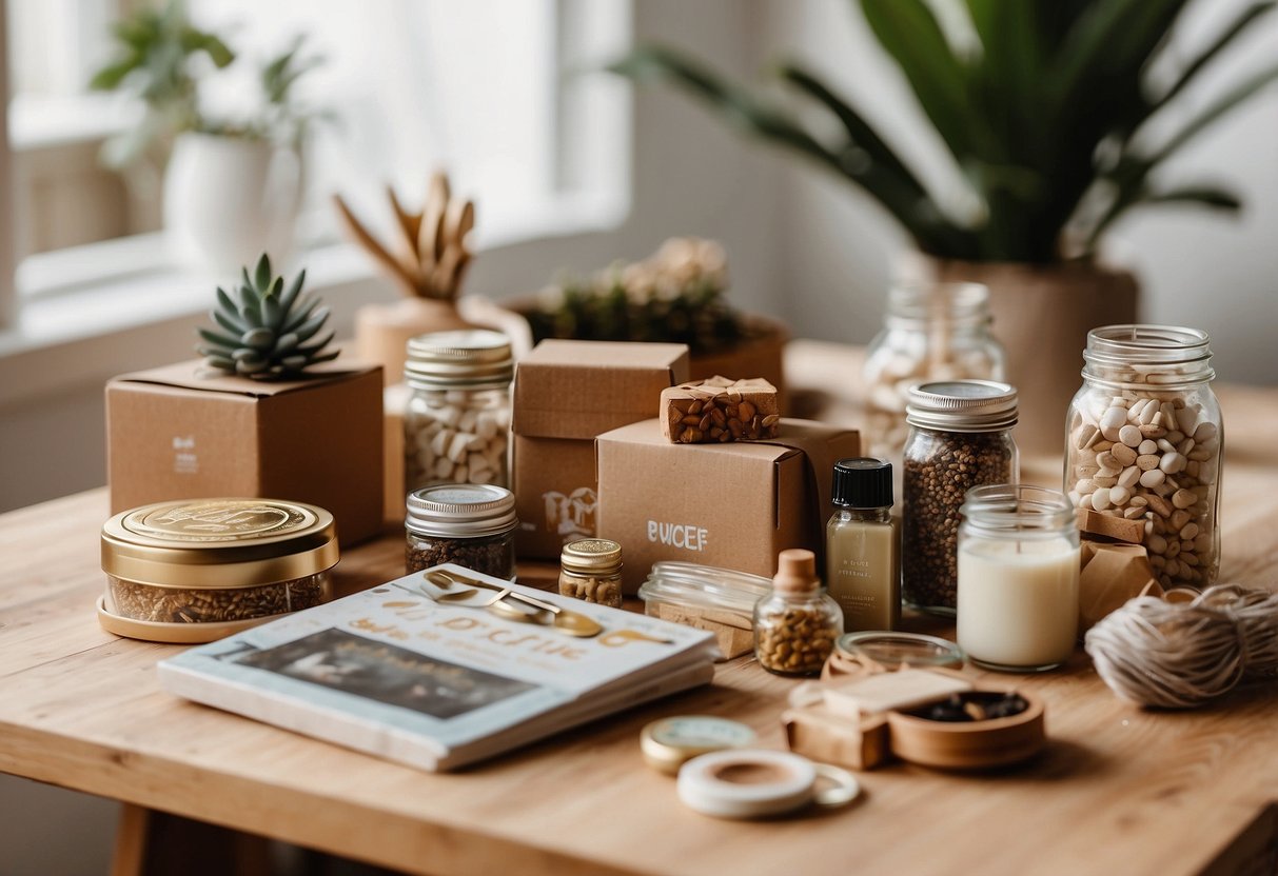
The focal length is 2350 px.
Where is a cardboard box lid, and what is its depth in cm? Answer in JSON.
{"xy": [240, 384], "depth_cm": 120.8}
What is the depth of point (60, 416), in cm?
156.3
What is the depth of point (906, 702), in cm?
97.8
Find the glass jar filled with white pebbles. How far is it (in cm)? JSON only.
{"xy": [1152, 443], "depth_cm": 111.4}
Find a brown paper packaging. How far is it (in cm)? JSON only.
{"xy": [250, 439], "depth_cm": 118.9}
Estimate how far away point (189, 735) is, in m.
0.994
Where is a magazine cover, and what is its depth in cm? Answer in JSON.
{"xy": [443, 668], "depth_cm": 101.9}
